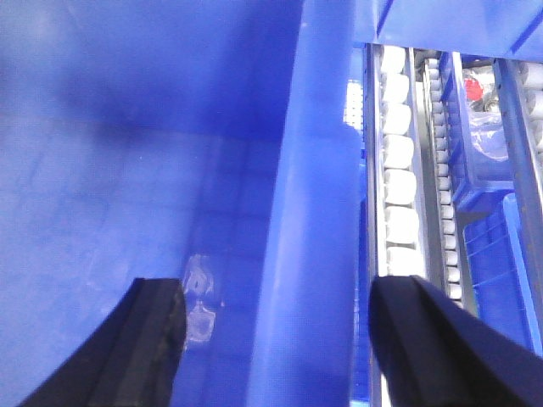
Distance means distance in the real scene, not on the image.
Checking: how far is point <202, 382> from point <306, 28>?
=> About 20.8 centimeters.
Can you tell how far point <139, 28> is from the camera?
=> About 22.8 centimeters.
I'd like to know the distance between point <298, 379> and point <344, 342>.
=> About 1.6 centimeters.
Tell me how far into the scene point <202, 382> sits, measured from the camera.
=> About 25.4 centimeters.
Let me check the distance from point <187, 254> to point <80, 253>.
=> About 7.1 centimeters.
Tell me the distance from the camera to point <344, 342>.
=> About 11.4 centimeters.
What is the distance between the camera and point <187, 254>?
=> About 28.0 centimeters.
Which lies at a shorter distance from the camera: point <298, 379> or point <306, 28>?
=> Point <298, 379>.
